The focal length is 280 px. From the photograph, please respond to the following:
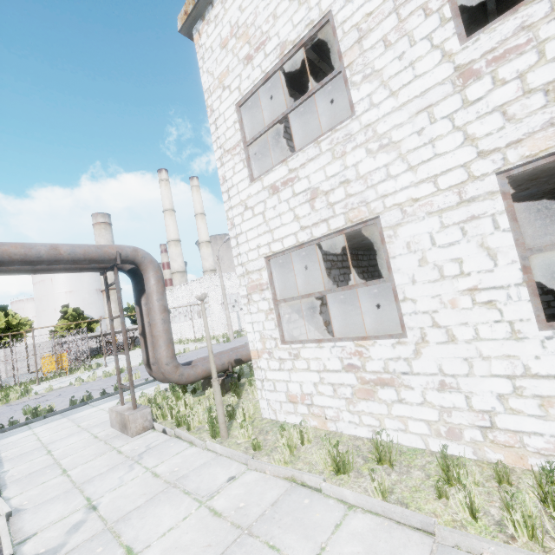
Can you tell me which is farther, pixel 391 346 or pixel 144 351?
pixel 144 351

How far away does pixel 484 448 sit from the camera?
396cm

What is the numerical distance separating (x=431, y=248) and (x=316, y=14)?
197 inches

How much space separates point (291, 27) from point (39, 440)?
13187mm

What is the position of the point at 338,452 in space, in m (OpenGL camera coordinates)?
(0.98, -2.79, -4.43)

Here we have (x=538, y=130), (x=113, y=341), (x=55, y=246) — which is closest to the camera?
(x=538, y=130)

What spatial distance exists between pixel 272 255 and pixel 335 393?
3.26 metres

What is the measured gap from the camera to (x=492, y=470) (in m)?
3.76

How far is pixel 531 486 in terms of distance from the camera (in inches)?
124

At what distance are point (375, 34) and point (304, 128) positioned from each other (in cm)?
675

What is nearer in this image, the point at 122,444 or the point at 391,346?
the point at 391,346

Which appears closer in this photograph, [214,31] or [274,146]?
[214,31]

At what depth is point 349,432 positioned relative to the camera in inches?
213

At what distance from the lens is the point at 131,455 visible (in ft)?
20.8

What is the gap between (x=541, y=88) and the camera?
3.36m

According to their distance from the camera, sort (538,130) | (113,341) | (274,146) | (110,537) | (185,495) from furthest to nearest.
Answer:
1. (274,146)
2. (113,341)
3. (185,495)
4. (110,537)
5. (538,130)

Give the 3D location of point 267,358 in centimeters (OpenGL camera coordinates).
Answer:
(-24, -199, -681)

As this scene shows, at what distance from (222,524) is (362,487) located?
1.98 m

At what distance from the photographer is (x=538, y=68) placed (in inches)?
133

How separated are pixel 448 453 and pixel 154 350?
7772 mm

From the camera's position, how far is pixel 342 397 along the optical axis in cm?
547

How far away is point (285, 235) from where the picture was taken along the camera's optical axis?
20.3 feet

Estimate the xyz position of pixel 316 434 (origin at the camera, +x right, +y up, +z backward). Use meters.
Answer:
(0.80, -3.20, -5.64)
